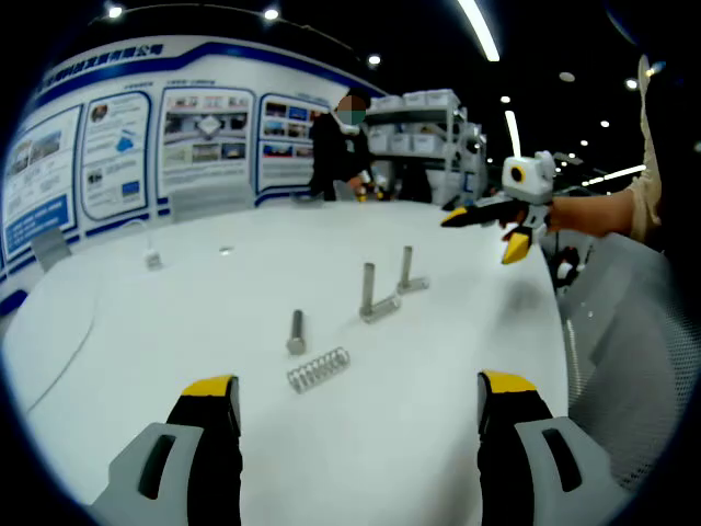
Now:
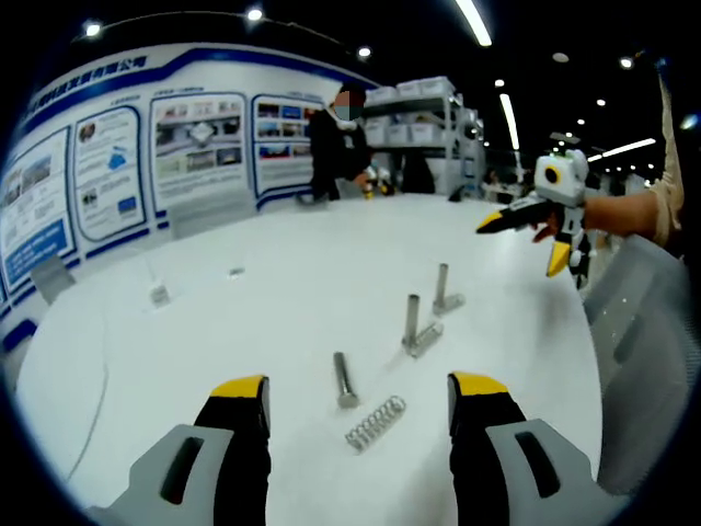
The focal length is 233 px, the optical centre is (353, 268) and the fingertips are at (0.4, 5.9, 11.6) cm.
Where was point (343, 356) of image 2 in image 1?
[302, 313]
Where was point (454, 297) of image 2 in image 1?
[419, 280]
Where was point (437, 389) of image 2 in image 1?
[385, 352]
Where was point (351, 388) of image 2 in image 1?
[301, 336]
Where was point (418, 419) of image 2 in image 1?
[362, 372]
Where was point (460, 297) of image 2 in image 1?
[426, 281]
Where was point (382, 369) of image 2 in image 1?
[336, 329]
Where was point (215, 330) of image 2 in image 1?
[198, 291]
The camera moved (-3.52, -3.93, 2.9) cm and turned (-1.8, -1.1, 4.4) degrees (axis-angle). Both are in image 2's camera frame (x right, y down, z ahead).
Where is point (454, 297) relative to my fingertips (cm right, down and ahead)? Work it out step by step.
Match in image 1: (419, 280)
Lens distortion: too large to triangulate
Depth by eye ~ 29.2 cm
Right of the camera ~ 13.5 cm
Down from the camera ~ 4.0 cm
Offset = (right, down, depth) - fingertips = (13.5, 4.0, 29.2) - (0.4, 5.9, 11.6) = (13.1, -1.9, 17.6) cm
Between the fingers? no
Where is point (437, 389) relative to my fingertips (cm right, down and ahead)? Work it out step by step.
Match in image 1: (385, 352)
Lens distortion: too large to triangulate
Depth by eye ~ 17.2 cm
Right of the camera ~ 7.2 cm
Down from the camera ~ 10.5 cm
Offset = (right, down, depth) - fingertips = (7.2, 10.5, 17.2) - (0.4, 5.9, 11.6) = (6.8, 4.6, 5.6) cm
Between the fingers? no
